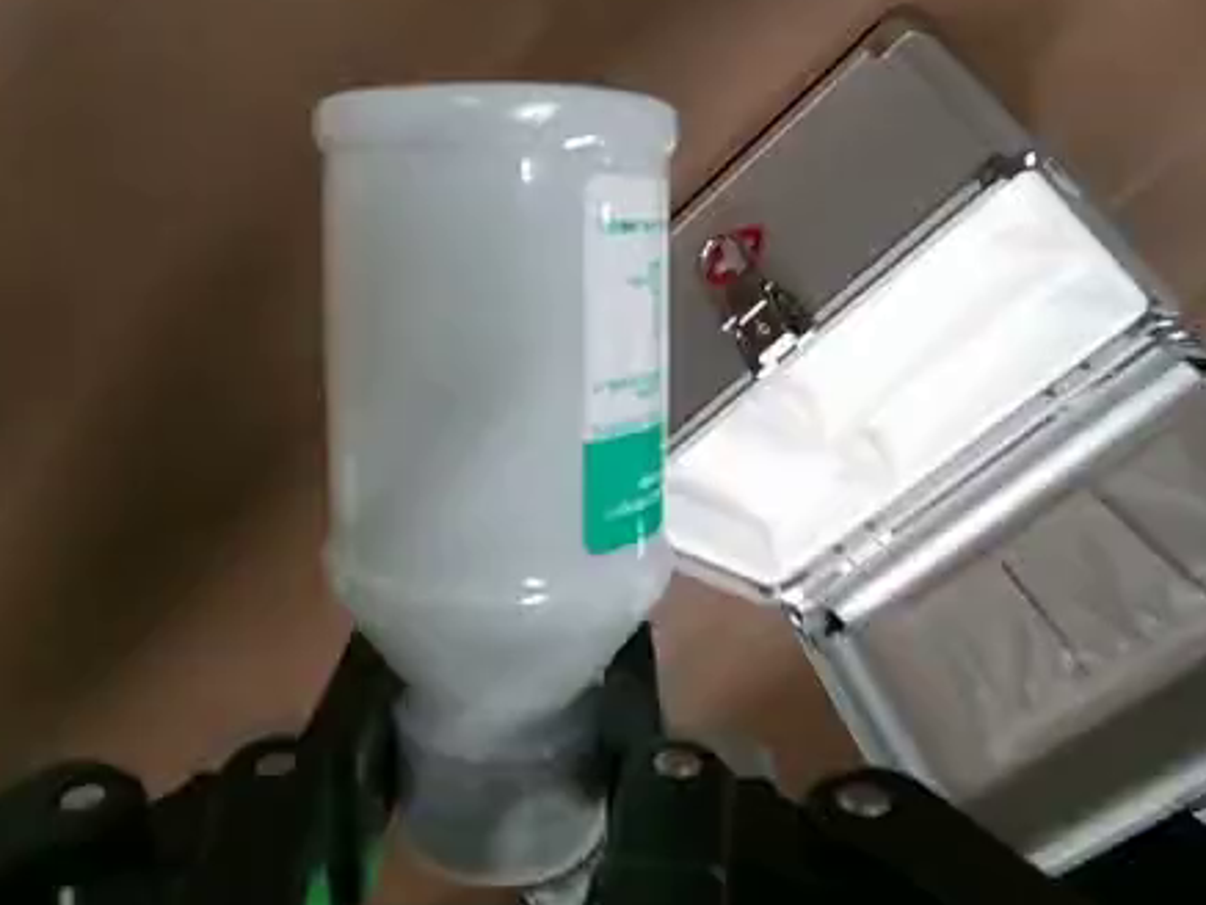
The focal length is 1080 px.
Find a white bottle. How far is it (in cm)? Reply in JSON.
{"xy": [495, 213], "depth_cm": 11.8}
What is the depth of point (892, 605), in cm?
57.0
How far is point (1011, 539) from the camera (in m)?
0.538
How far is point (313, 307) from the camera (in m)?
0.509
